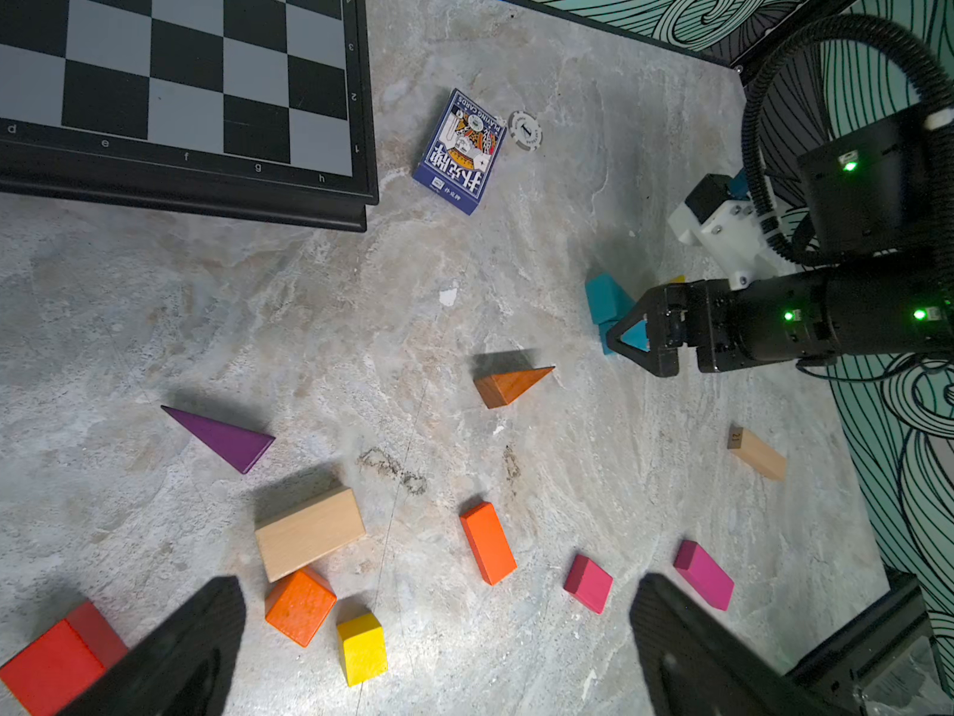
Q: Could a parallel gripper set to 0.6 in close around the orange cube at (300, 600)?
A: No.
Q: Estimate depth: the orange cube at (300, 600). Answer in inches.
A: That's 9.0 in.
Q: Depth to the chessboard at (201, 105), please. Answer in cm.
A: About 24.6 cm.
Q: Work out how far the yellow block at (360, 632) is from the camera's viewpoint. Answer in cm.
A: That's 24.4 cm.
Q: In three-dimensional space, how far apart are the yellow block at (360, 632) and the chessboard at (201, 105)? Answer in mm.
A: About 317 mm, straight-line.
